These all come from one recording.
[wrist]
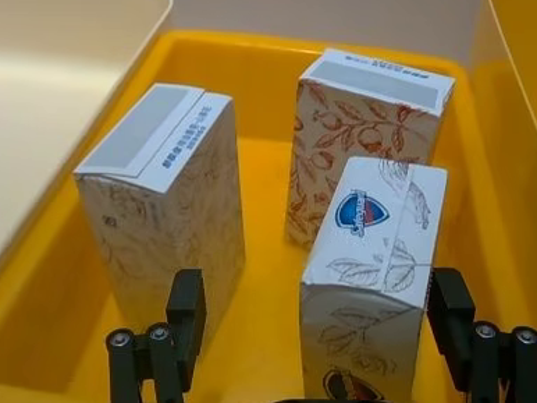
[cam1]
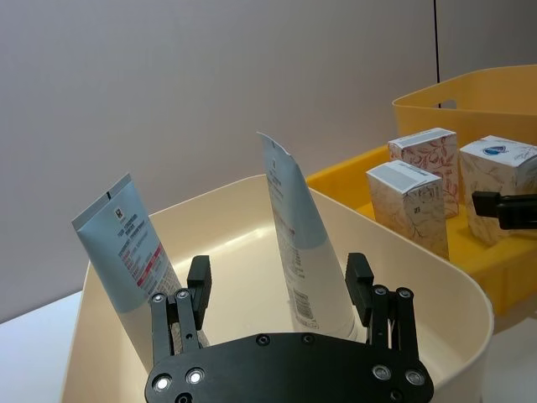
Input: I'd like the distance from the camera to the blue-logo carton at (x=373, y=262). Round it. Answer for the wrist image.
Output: Approximately 15 centimetres.
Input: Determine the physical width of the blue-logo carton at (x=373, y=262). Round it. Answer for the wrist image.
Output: Roughly 3 centimetres.
